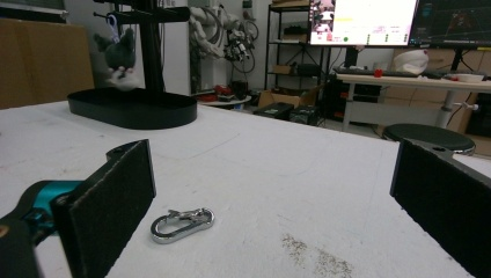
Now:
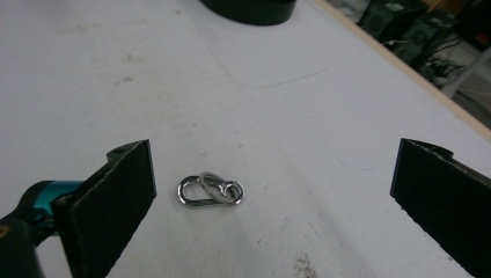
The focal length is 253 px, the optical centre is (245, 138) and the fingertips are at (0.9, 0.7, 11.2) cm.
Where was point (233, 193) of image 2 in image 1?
[204, 217]
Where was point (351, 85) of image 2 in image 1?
[262, 136]
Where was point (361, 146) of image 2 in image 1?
[289, 163]
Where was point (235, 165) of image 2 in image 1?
[196, 203]
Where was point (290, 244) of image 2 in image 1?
[271, 233]
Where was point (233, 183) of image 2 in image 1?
[201, 210]
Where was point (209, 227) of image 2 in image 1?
[193, 249]
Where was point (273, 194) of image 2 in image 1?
[239, 209]
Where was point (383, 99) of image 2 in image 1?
[288, 136]
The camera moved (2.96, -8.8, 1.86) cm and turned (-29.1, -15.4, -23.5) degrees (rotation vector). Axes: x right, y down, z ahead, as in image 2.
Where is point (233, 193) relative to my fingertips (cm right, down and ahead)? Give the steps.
In image 1: (204, 217)
Lens distortion: small
Corrected for the turn = (204, 217) rotated by (29.1, 15.4, 23.5) degrees = (271, 80)
Shift in y = 80 - 193 = -113 px
Pixels from centre = 80 - 138 = -58 px
Depth = (focal length * move down - pixels from centre * move ahead) / shift = (253 * (-8.8) - (-58) * 1.86) / (-113) = (-2226.4 - (-107.88)) / (-113) = -2118.52 / (-113) = 18.7 cm
Right of the camera = (x - centre x) * depth / focal length = (233 - 245) * 18.7 / 253 = -0.9 cm
Down from the camera = (y - centre y) * depth / focal length = (193 - 138) * 18.7 / 253 = 4.1 cm
Offset = (right, down, depth) - fingertips = (-0.9, 4.1, 18.7) - (0.9, 0.7, 11.2) = (-1.8, 3.4, 7.5) cm
Is that point where the fingertips would close? no
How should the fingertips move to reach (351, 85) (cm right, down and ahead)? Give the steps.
In image 1: (262, 136)
Lens distortion: small
Corrected for the turn = (262, 136) rotated by (29.1, 15.4, 23.5) degrees = (370, 19)
Shift in y = 19 - 85 = -66 px
Pixels from centre = 19 - 138 = -119 px
Depth = (focal length * move down - pixels from centre * move ahead) / shift = (253 * (-8.8) - (-119) * 1.86) / (-66) = (-2226.4 - (-221.34)) / (-66) = -2005.06 / (-66) = 30.4 cm
Right of the camera ~ 12.9 cm
Down from the camera ~ -6.5 cm
Offset = (right, down, depth) - fingertips = (12.9, -6.5, 30.4) - (0.9, 0.7, 11.2) = (12.0, -7.2, 19.2) cm
Is that point where the fingertips would close? no
